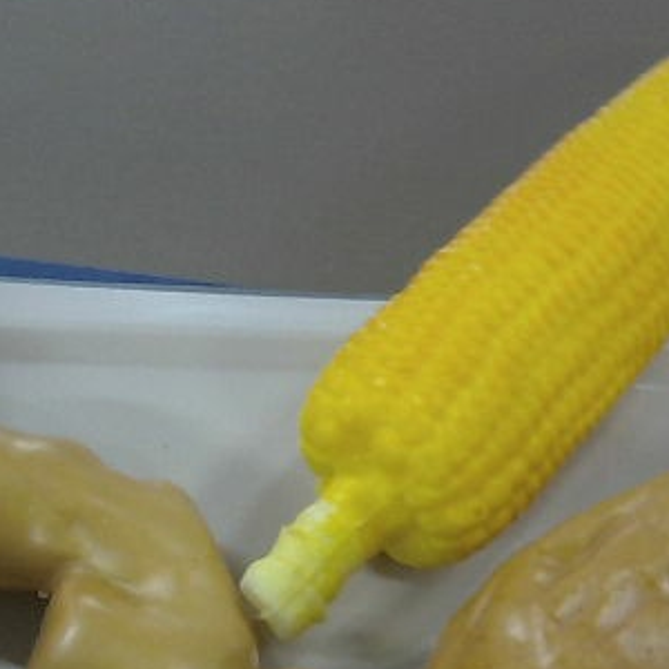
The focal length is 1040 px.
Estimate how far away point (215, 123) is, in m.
0.314
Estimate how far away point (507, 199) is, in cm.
23.6
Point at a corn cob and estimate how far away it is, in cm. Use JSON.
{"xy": [440, 420], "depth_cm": 20.0}
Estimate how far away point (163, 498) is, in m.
0.207
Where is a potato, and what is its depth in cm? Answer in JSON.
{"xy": [658, 656], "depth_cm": 16.0}
